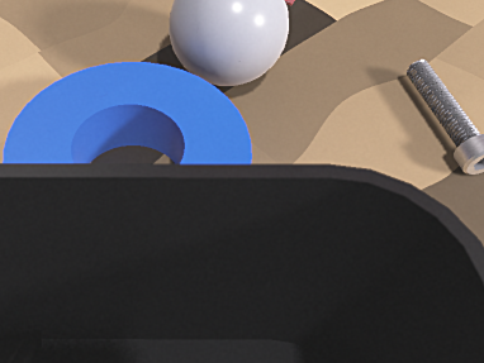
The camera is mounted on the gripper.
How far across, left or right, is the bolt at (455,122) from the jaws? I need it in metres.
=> 0.075 m to the right
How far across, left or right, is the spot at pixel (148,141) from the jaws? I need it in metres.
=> 0.021 m to the left
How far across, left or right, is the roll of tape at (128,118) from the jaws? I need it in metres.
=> 0.027 m to the left
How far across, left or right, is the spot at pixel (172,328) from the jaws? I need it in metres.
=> 0.013 m to the left
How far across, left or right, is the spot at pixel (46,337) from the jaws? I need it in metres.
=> 0.044 m to the left
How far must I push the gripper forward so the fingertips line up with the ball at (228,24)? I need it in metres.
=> 0.065 m
